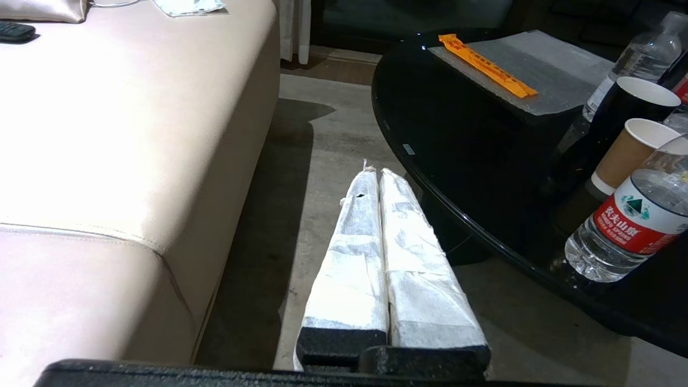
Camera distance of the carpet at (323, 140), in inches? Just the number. 48
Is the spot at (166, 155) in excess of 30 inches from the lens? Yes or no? No.
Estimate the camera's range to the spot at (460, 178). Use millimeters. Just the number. 503
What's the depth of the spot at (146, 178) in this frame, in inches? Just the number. 17
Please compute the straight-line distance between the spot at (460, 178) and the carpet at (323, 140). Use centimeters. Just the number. 78
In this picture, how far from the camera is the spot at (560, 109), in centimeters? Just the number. 68
